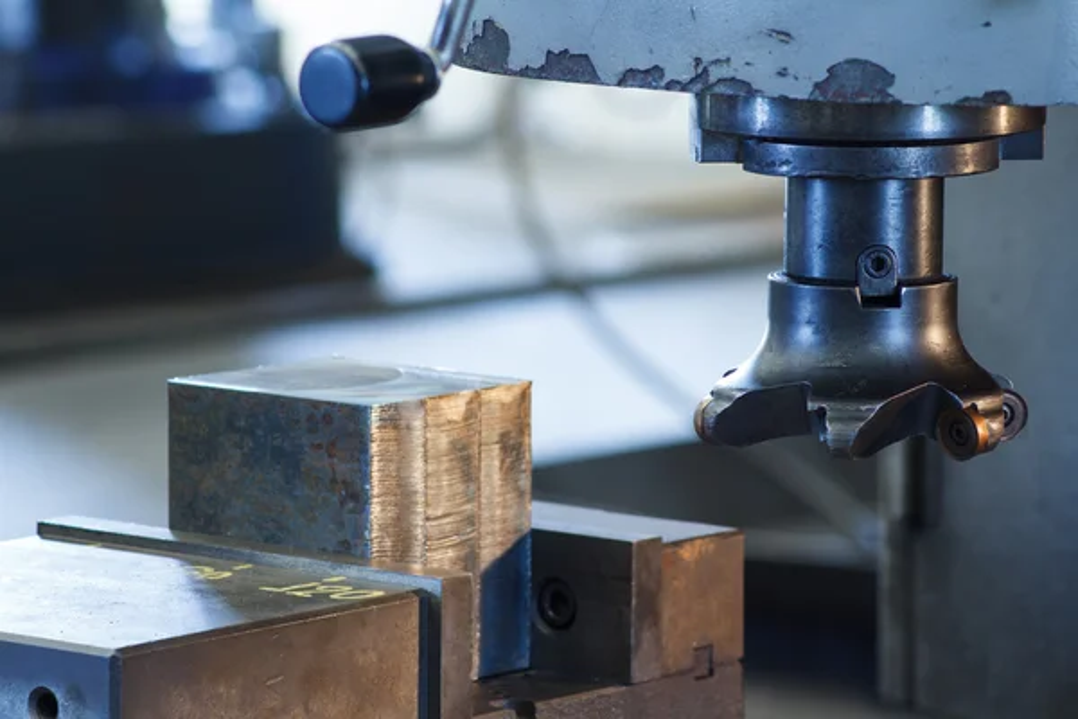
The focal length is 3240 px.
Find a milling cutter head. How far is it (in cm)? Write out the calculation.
Location: (861, 275)
Opposite edges: (857, 106), (868, 455)
Apparent span = √((868 - 857)² + (455 - 106)²) = 349 px
Actual span ≈ 9.2 cm
Distance = focal length × actual span / apparent span = 3240 × 9.2 / 349 = 85.4 cm
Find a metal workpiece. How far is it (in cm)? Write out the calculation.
Location: (367, 473)
Opposite edges: (169, 412), (529, 527)
Apparent span = √((529 - 169)² + (527 - 412)²) = 378 px
Actual span ≈ 11.2 cm
Distance = focal length × actual span / apparent span = 3240 × 11.2 / 378 = 96.0 cm
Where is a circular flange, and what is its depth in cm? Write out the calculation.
Location: (861, 121)
Opposite edges: (699, 117), (1041, 124)
Apparent span = √((1041 - 699)² + (124 - 117)²) = 342 px
Actual span ≈ 8.7 cm
Distance = focal length × actual span / apparent span = 3240 × 8.7 / 342 = 82.4 cm
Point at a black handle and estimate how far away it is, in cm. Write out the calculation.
Location: (367, 81)
Opposite edges: (300, 90), (437, 72)
Apparent span = √((437 - 300)² + (90 - 72)²) = 138 px
Actual span ≈ 3.4 cm
Distance = focal length × actual span / apparent span = 3240 × 3.4 / 138 = 79.8 cm
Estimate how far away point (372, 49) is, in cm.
79.0
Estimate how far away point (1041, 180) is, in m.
1.243
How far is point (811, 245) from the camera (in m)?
0.864
